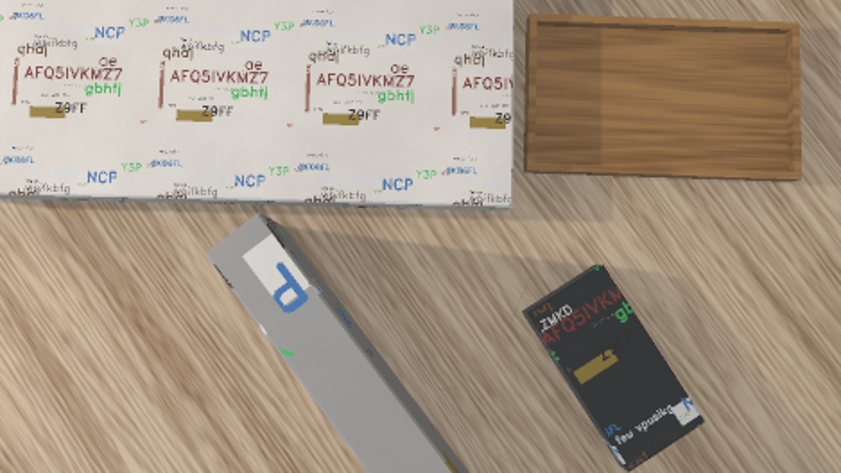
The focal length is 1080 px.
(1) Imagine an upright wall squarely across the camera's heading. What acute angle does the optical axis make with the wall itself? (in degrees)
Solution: 3°
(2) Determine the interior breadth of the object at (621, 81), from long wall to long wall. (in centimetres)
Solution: 5.5 cm
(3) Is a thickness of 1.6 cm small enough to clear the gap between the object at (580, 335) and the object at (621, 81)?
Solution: Yes
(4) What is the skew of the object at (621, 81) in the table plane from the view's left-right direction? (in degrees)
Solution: 2°
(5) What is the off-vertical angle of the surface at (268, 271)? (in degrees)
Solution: 90°
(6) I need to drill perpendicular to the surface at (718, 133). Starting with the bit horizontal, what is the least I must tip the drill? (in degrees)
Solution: 90°
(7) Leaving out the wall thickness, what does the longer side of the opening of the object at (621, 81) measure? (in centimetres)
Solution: 9.7 cm
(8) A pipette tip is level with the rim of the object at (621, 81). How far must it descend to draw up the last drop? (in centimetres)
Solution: 0.8 cm
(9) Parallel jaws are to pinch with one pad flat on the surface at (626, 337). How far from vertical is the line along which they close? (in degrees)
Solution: 0°
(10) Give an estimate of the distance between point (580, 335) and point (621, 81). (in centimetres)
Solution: 9.9 cm
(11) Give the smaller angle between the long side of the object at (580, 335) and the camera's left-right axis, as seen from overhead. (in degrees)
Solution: 58°
